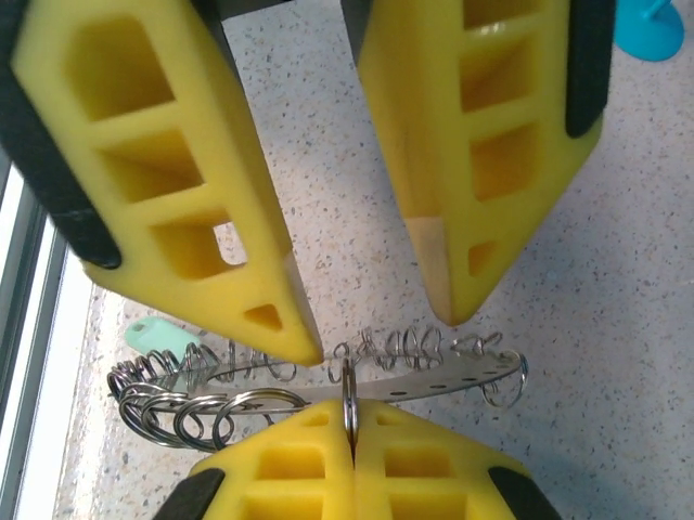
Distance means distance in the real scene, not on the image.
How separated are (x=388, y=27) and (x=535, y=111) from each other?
0.084 ft

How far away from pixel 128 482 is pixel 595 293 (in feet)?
0.985

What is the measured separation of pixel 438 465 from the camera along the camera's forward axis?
0.071 metres

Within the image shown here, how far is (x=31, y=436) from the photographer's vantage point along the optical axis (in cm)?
21.4

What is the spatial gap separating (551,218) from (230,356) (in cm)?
22.7

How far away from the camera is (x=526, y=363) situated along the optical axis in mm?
259

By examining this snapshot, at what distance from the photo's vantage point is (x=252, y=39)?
0.288 metres

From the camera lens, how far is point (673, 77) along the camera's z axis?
339mm

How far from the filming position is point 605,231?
29.4 centimetres

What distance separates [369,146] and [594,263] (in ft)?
0.566

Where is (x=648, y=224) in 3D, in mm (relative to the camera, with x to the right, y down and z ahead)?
(215, -28, 301)

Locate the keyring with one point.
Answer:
(428, 382)

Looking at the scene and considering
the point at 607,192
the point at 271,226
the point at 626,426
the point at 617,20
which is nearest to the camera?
the point at 271,226

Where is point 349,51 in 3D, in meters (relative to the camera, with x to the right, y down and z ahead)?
(0.001, -0.151, 0.298)

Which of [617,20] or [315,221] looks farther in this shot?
[617,20]

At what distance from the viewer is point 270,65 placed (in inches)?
11.23

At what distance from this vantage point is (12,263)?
0.234 meters

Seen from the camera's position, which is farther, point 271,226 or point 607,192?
point 607,192
